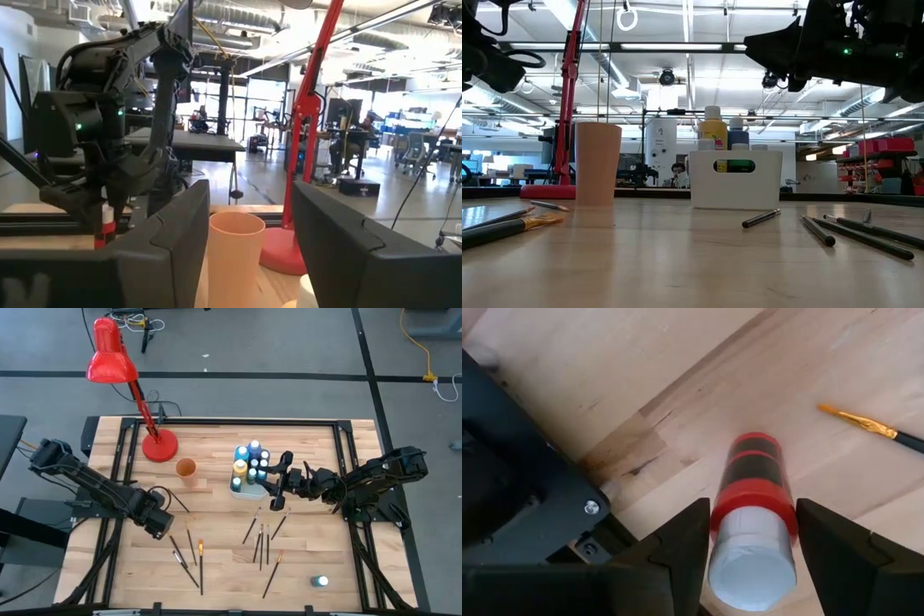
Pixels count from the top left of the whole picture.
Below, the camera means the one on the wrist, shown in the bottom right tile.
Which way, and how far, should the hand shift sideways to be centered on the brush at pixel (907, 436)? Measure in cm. right 8.9 cm
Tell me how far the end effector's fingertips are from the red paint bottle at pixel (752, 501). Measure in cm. 1.7 cm
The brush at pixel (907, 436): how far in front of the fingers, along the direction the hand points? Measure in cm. 5.4 cm
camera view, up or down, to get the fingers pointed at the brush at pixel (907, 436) up
